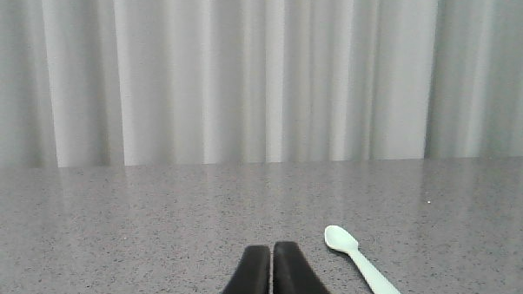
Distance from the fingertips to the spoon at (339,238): 343 millimetres.
